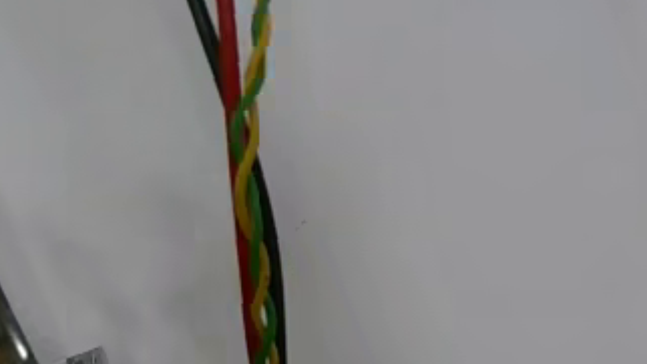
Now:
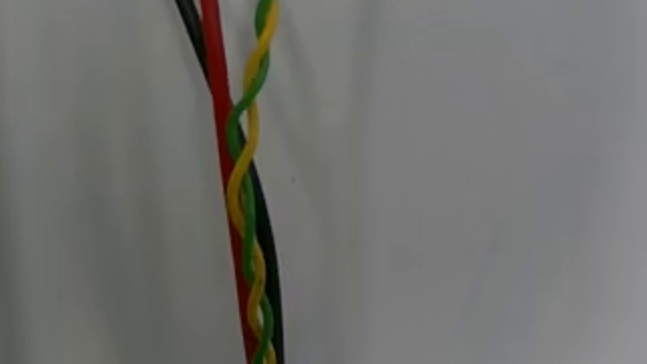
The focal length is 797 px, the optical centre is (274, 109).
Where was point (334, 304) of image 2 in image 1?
[186, 178]
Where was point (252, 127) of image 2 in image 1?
moved
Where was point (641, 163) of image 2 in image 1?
[317, 37]
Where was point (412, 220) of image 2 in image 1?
[207, 113]
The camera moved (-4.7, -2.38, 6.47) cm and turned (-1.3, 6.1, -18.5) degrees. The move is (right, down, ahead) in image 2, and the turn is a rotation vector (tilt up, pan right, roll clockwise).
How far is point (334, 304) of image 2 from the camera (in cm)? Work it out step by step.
In image 1: (186, 178)
Lens distortion: small
With the camera's turn undone = (186, 178) rotated by (1.3, -6.1, 18.5) degrees = (86, 115)
Disparity in x = 86 - 334 = -248 px
Pixels from centre = 86 - 274 = -188 px
Depth = (focal length * move right - pixels from centre * move ahead) / disparity = (797 * (-4.7) - (-188) * 6.47) / (-248) = (-3745.9 - (-1216.36)) / (-248) = -2529.54 / (-248) = 10.2 cm
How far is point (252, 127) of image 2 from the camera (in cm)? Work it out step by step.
In image 1: it moved, so can't triangulate
Depth by eye ~ 9.6 cm
